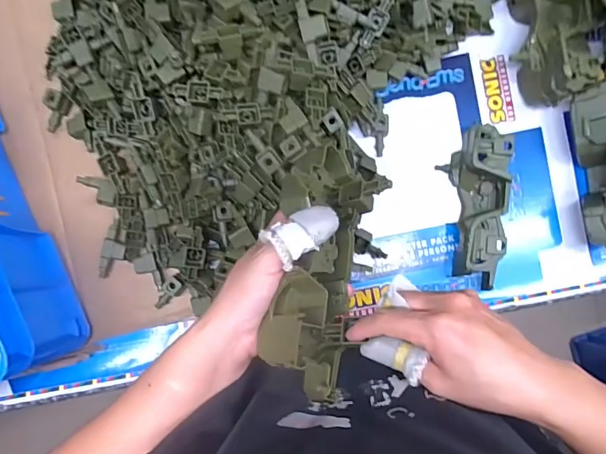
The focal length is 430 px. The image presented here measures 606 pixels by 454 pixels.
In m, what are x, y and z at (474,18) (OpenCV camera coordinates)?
(0.196, -0.235, 0.507)

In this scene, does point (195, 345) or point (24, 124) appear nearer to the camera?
point (195, 345)

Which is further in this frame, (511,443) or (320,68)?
(320,68)

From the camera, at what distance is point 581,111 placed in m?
0.471

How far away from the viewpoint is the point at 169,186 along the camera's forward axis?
474 mm

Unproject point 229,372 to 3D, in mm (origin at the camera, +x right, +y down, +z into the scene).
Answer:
(-50, 100, 293)

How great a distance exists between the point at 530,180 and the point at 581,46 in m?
0.145

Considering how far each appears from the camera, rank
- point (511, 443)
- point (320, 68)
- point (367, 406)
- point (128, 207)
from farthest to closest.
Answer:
point (128, 207) → point (320, 68) → point (367, 406) → point (511, 443)

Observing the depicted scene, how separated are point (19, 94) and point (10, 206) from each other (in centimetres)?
13.5

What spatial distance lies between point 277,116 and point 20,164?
31.4cm

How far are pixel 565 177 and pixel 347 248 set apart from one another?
0.336 m

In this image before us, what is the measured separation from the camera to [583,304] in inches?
48.28

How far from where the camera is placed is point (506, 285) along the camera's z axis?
19.92 inches

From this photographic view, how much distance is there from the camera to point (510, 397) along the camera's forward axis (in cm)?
23.9

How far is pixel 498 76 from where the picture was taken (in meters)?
0.522

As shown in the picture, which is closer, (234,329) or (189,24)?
(234,329)

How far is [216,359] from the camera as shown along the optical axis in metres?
0.286

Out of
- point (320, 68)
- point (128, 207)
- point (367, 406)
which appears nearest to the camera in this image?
point (367, 406)

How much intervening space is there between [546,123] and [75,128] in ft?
1.789

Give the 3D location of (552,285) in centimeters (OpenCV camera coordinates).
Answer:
(29.8, 7.1, 49.8)

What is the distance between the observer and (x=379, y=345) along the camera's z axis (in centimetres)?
28.3

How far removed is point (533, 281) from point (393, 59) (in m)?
0.304

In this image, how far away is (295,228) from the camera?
29.0 cm
